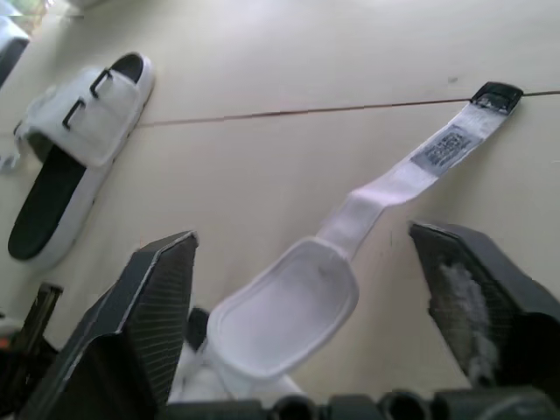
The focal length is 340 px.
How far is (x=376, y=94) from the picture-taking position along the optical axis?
229 mm

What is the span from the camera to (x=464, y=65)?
20.9 cm

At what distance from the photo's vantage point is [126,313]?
0.202 ft

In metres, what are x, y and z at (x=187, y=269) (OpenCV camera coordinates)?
(-0.026, 0.016, 0.095)

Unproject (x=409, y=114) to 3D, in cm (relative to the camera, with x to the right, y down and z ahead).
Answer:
(7.9, -6.1, 21.2)

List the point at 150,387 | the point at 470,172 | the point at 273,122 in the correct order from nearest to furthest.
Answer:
the point at 150,387, the point at 470,172, the point at 273,122

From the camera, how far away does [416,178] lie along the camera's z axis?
7.09 inches

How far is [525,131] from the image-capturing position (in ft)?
0.583

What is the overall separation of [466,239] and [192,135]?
10.44 inches

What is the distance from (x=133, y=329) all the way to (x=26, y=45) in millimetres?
800

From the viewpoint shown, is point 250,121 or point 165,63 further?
point 165,63

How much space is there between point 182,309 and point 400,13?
0.850ft

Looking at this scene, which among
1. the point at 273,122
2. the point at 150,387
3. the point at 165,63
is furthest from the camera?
the point at 165,63

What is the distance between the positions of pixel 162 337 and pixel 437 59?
230 mm

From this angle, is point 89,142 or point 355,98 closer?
point 355,98

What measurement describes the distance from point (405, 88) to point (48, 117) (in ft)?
1.037

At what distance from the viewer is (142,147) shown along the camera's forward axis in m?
0.329

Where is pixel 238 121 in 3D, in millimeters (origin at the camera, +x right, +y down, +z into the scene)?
(-37, -75, 280)

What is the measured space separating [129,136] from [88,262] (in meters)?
0.133

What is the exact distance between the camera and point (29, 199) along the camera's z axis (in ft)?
1.163

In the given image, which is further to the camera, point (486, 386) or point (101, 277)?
point (101, 277)

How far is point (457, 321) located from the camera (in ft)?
0.252

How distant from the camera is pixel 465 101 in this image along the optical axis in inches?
7.85
